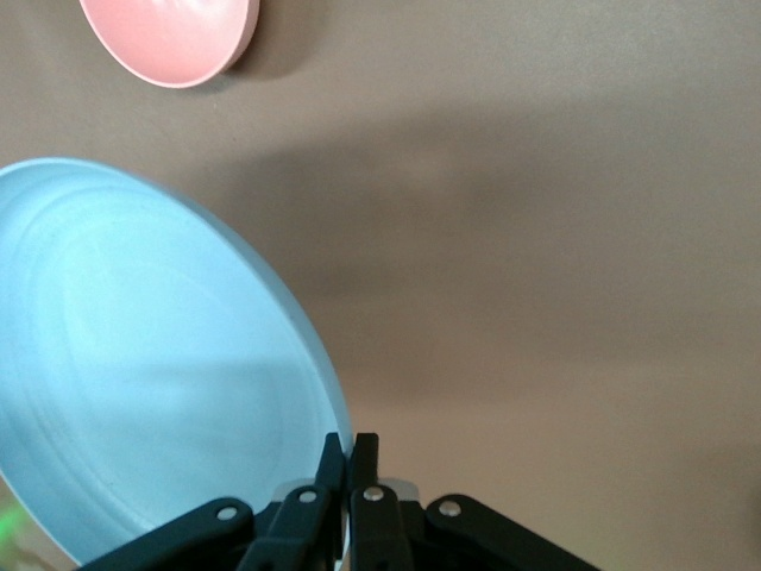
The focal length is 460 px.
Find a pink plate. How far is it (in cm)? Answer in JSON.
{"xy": [173, 42], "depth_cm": 36.1}
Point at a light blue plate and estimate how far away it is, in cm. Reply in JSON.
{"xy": [168, 377], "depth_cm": 18.6}
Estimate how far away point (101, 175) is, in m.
0.156
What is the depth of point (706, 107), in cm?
30.9
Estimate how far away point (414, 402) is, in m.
0.469
